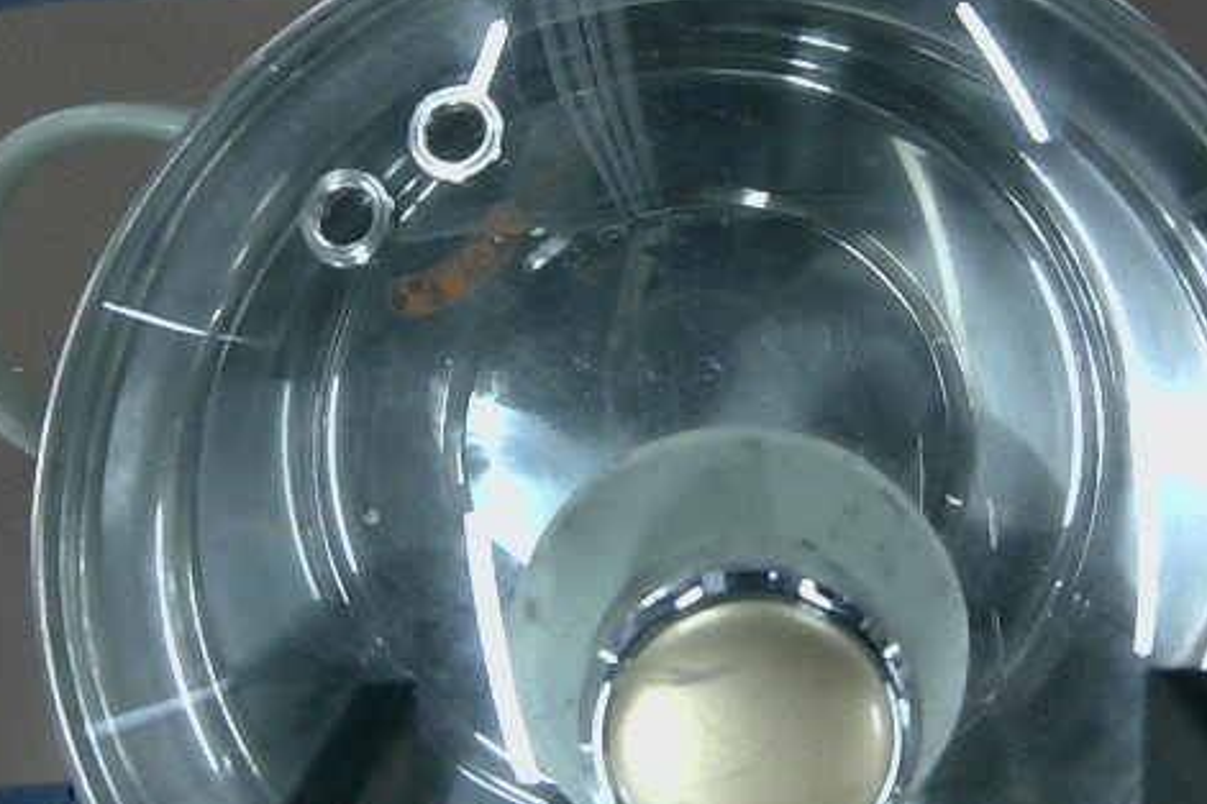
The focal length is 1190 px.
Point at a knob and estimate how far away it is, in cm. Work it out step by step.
Position in the image: (747, 713)
Endpoints: (606, 737), (903, 737)
Size in the image = 903 − 606 = 297 px
Physical size ≈ 3.8 cm
Depth = focal length × physical size / size in the image = 1190 × 3.8 / 297 = 15.2 cm
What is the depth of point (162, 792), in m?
0.215
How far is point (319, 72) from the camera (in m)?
0.206
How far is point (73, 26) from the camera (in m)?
0.334
